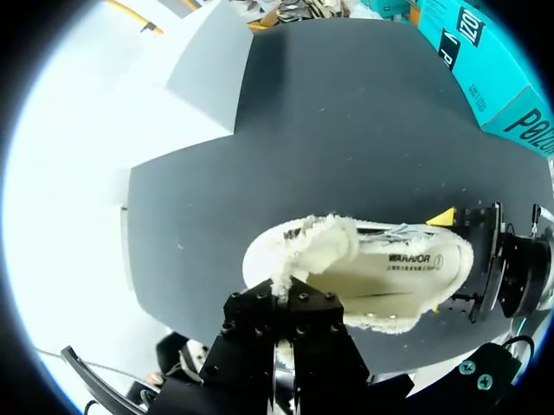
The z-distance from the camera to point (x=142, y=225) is 34.4 centimetres.
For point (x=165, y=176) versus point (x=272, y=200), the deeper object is point (x=165, y=176).
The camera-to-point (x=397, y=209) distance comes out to 18.5 centimetres.
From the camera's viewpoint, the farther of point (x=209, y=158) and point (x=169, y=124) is point (x=209, y=158).
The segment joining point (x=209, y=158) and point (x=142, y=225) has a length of 25.4 centimetres.
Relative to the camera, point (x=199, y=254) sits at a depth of 27.4 centimetres.
